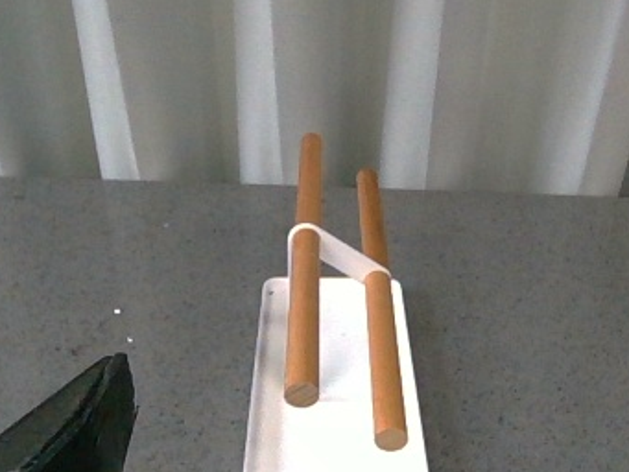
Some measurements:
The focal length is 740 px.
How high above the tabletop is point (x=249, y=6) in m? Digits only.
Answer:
0.183
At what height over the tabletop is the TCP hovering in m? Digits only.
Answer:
0.269
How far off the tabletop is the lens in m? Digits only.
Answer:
0.337
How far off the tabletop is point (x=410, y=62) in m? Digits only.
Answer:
0.138
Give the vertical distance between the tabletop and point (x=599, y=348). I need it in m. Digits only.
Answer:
0.000
